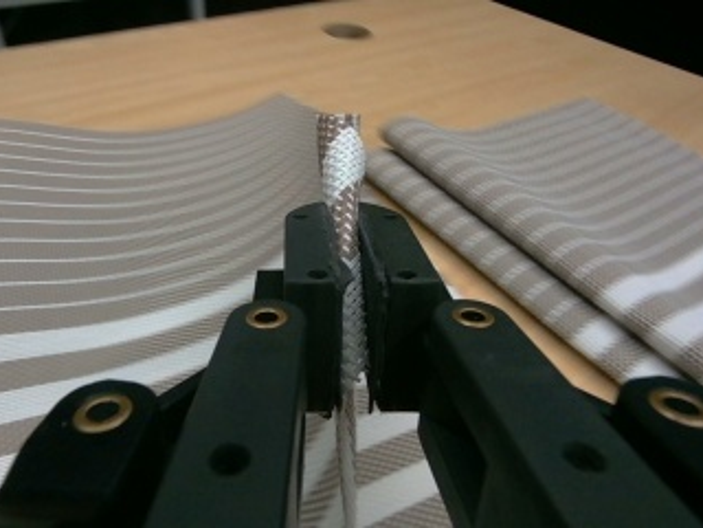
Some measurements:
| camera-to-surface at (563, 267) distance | 22.4cm |
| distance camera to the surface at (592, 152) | 35.6cm |
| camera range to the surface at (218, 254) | 22.9cm |
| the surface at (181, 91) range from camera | 34.6cm |
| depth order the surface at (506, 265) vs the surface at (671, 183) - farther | The surface at (671, 183) |
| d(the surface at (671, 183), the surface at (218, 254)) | 30.5cm |
